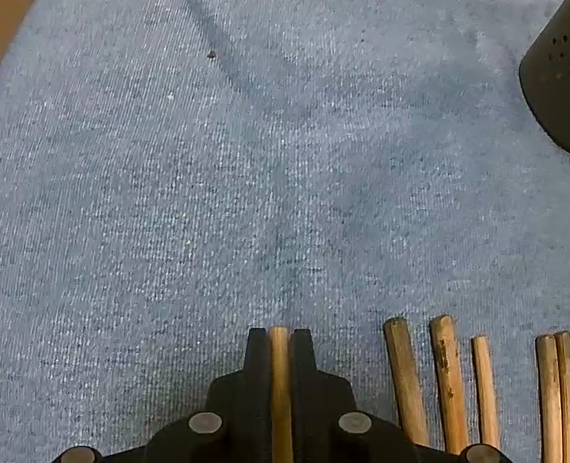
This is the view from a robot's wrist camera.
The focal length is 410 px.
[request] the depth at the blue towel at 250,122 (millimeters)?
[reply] Estimated at 153 mm.
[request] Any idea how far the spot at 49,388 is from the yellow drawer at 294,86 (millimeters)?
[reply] No yellow drawer in view, so I can't say.
